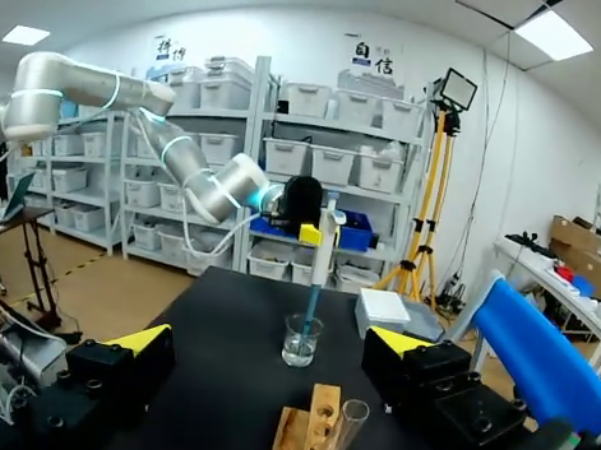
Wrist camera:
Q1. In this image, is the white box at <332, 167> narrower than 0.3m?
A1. yes

